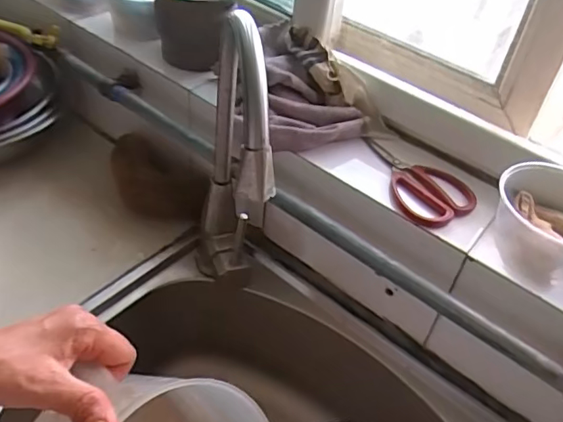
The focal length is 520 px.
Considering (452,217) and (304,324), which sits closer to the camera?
(452,217)

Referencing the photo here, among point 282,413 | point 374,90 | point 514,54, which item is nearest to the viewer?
point 514,54

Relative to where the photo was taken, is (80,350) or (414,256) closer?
(80,350)

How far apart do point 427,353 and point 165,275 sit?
0.336 meters

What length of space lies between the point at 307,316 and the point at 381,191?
189 millimetres

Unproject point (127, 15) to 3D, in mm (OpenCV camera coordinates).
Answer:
(-216, -276, 736)

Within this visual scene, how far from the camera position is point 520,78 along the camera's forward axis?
54.3cm

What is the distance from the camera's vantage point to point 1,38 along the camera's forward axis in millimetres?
788

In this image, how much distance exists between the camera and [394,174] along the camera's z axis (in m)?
0.574

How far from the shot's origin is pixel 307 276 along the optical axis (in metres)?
0.681

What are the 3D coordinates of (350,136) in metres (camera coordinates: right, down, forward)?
(0.084, -0.090, 0.617)

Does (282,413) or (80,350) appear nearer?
(80,350)

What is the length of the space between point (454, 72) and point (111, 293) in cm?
49.6

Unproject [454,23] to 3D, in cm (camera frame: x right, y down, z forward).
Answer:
(41.0, -44.4, 117.3)

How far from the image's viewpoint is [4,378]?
0.358 m

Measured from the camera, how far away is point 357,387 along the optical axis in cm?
72.3

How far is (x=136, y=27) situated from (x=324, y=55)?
28.7cm

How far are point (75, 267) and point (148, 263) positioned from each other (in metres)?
0.097

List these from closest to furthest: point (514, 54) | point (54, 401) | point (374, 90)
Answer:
point (54, 401) → point (514, 54) → point (374, 90)

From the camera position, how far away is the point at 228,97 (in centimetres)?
51.3

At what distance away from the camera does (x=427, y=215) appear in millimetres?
528

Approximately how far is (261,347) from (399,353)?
201 millimetres

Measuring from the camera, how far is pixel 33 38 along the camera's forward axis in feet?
2.375
